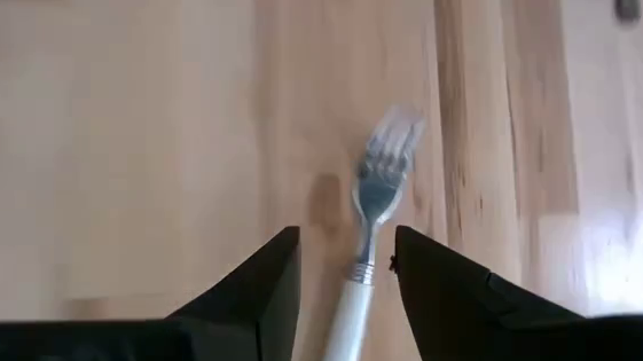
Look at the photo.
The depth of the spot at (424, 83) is 20 centimeters.
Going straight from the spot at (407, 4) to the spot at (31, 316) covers 23 centimeters.
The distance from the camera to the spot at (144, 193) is 17 centimeters.
